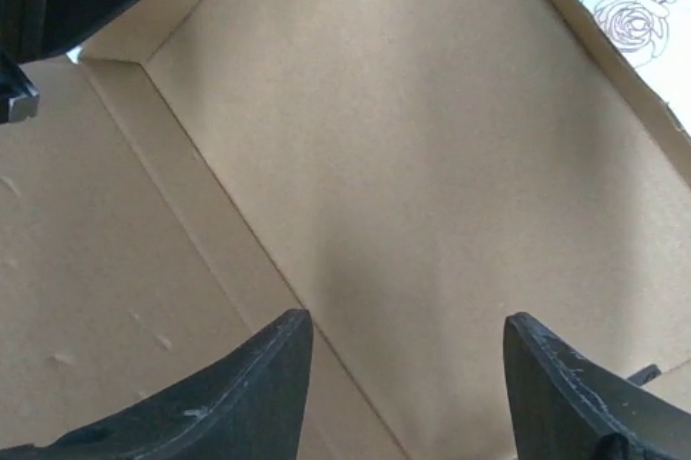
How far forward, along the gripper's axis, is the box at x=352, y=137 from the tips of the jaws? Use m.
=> About 0.095 metres.
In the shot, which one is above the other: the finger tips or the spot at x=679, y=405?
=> The finger tips.
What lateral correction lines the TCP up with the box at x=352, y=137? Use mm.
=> 20 millimetres to the left.
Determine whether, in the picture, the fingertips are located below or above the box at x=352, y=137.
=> Below.
